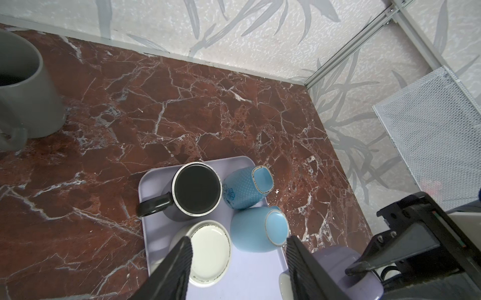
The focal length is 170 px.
If I push the handle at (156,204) from its left side, will it move toward the centre or away from the centre of the photo? Answer in JSON. -> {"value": "toward the centre"}
Should a person facing the camera turn right to look at the handle? Answer in JSON. -> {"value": "yes"}
